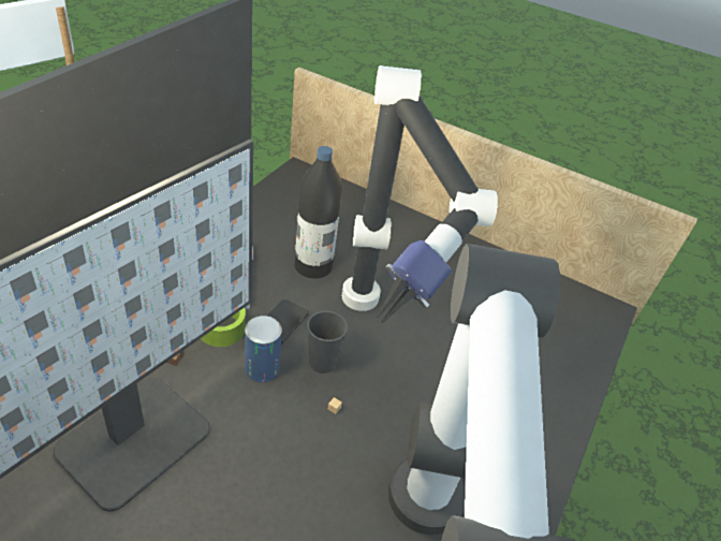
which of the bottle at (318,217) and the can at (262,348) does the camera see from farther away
The bottle
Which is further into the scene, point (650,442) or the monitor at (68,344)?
Point (650,442)
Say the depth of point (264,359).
1141 mm
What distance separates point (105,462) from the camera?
1023 mm
